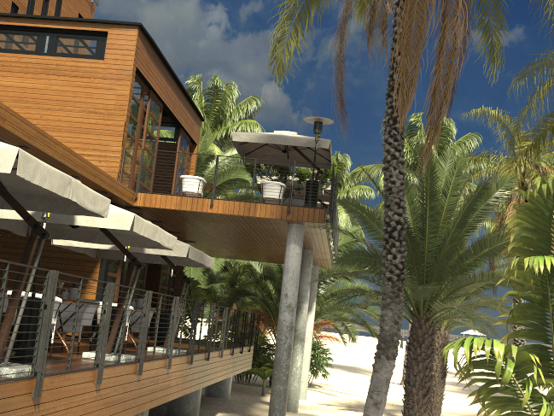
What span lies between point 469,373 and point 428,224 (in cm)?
818

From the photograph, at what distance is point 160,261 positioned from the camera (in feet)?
49.4

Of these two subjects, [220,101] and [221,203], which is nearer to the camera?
[221,203]

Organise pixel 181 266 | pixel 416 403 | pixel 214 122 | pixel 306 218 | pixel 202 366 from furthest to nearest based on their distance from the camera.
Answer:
1. pixel 214 122
2. pixel 181 266
3. pixel 306 218
4. pixel 202 366
5. pixel 416 403

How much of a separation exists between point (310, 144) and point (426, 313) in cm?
543

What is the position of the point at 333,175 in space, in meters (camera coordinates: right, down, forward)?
(1.29, -0.74, 17.37)

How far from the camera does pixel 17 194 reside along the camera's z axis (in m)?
8.44

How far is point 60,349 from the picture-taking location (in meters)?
11.4

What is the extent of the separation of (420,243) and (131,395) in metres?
6.05

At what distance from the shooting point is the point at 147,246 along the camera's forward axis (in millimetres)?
11674

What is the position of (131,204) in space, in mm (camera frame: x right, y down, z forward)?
(-3198, -74, 16696)

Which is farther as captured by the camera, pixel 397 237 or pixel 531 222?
pixel 397 237

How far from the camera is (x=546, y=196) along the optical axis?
6.24 m

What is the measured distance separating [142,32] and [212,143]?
2597cm

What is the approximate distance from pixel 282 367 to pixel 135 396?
6512mm

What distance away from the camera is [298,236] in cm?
1684

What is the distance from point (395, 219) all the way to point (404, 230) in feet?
0.94

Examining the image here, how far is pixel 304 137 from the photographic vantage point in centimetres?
1802

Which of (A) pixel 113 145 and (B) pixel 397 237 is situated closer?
(B) pixel 397 237

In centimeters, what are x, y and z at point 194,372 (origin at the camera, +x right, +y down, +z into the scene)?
(-157, 310, 1429)

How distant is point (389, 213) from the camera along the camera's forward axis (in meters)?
13.1

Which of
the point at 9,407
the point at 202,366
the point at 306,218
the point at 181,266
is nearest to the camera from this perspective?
the point at 9,407

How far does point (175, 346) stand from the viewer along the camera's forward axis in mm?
16927
